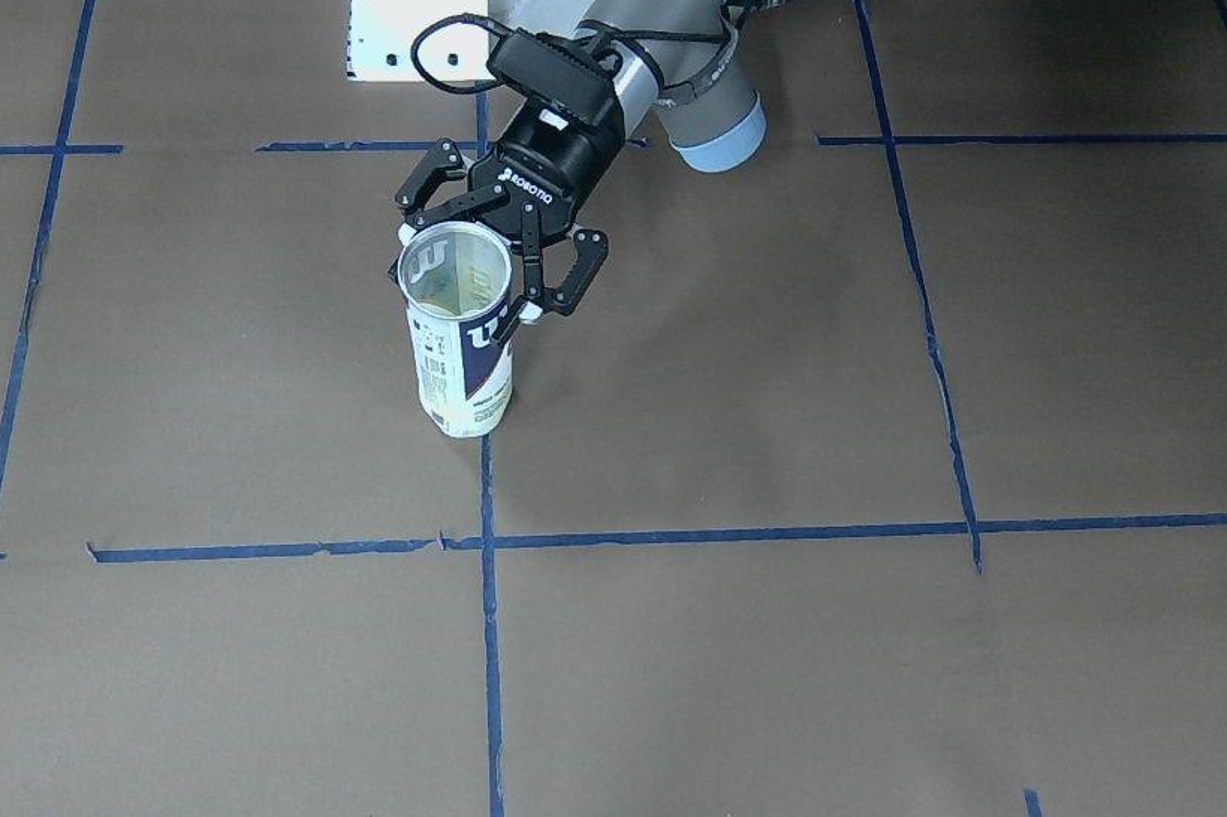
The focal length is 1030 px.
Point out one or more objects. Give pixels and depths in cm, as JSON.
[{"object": "clear tennis ball can", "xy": [455, 276], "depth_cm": 76.4}]
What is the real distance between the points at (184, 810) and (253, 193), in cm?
53.7
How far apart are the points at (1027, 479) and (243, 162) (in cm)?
76.2
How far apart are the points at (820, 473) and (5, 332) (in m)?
0.709
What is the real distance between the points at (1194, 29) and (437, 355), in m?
0.927
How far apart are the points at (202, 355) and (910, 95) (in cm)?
73.5
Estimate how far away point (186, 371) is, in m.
0.881
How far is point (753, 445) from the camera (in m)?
0.880
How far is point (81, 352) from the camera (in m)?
0.884
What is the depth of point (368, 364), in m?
0.894
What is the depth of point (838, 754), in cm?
77.8
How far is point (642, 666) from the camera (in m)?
0.795
